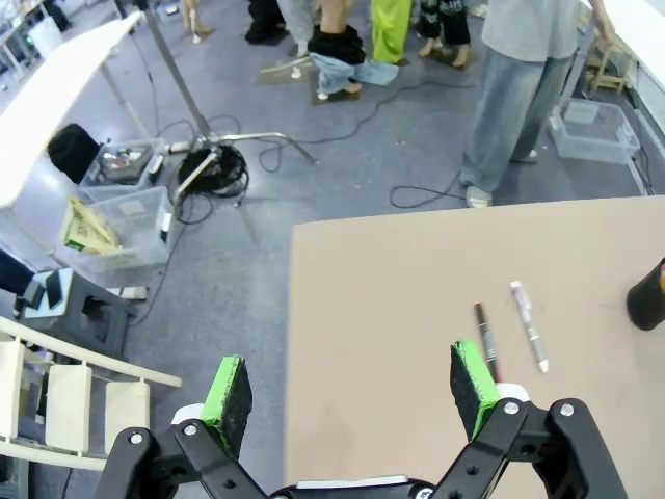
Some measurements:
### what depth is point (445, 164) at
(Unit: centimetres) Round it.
178 cm

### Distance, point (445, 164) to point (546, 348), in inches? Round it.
58 in

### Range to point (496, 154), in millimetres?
1336 mm

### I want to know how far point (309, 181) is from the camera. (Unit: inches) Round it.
72 in

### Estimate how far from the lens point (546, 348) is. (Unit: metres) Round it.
0.46 m

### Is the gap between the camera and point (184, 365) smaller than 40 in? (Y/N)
N

